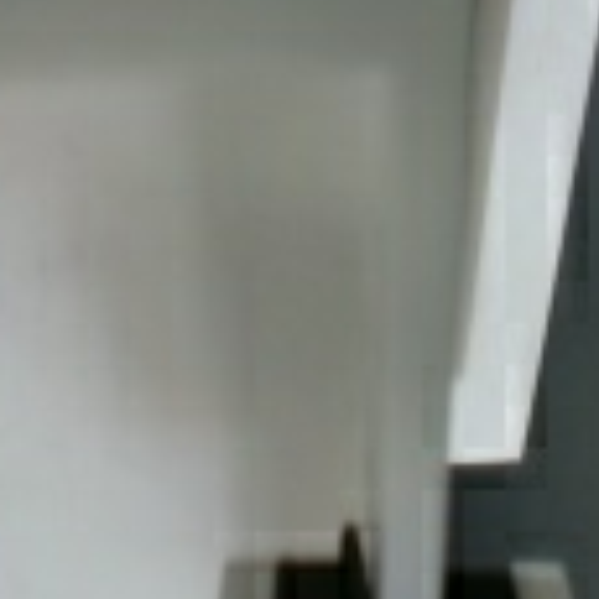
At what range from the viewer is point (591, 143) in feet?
0.746

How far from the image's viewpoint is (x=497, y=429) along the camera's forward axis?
224 millimetres

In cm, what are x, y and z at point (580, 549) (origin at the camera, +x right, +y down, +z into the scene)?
(10.1, 5.1, 29.6)

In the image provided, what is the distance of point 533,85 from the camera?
0.604 ft

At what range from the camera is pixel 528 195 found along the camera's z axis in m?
0.193

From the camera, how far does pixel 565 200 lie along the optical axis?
20.1cm

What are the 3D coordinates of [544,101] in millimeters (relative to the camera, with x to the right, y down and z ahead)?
(57, -26, 186)

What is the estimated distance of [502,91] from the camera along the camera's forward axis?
0.598ft

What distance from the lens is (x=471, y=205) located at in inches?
6.80

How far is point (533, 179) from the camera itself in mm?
193

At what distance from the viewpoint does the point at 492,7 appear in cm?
17.0

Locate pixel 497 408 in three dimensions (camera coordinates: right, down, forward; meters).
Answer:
(0.053, 0.016, 0.219)
